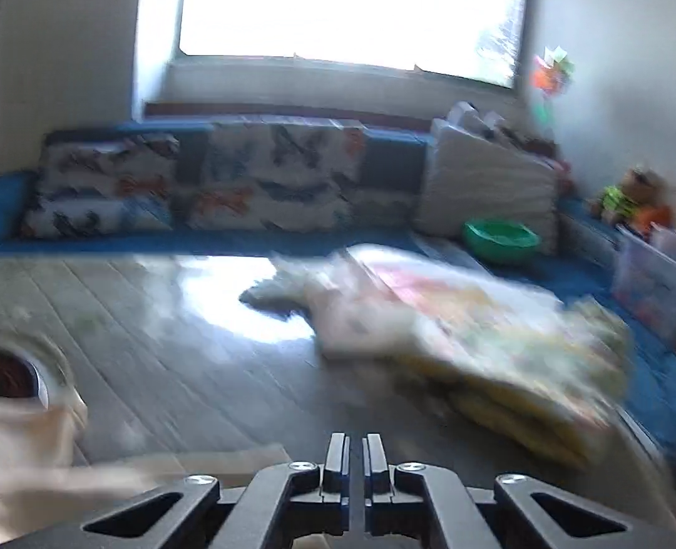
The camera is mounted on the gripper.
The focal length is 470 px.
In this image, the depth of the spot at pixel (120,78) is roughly 1.77 m.
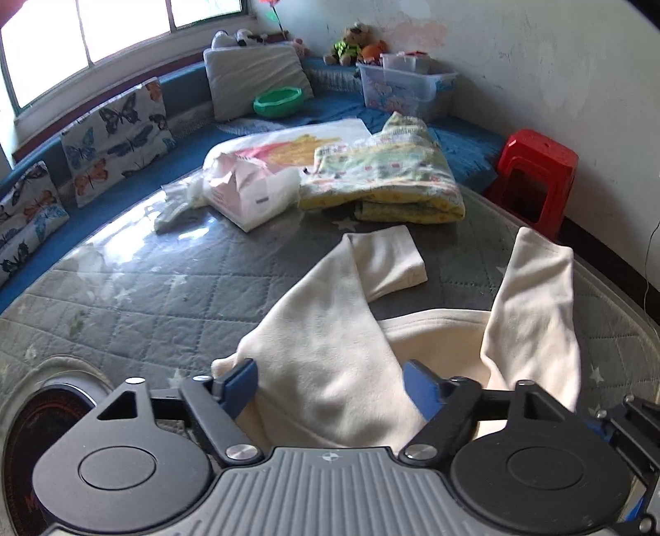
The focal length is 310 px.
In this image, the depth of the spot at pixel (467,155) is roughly 1.02 m.
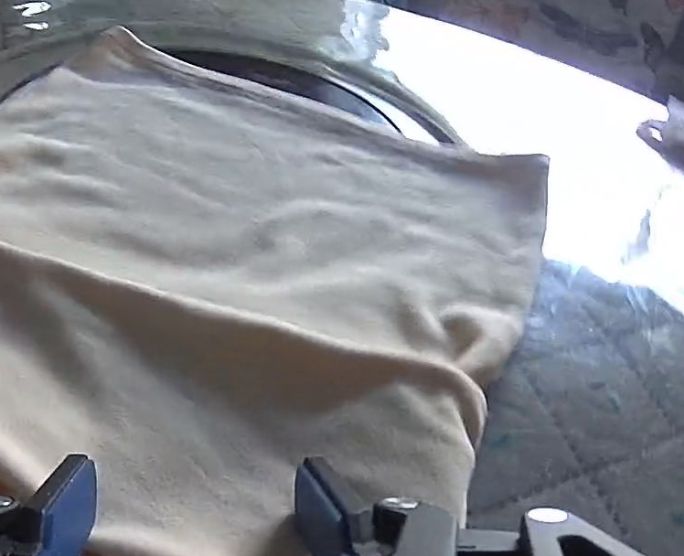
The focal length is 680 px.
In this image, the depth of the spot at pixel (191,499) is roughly 0.17 m.
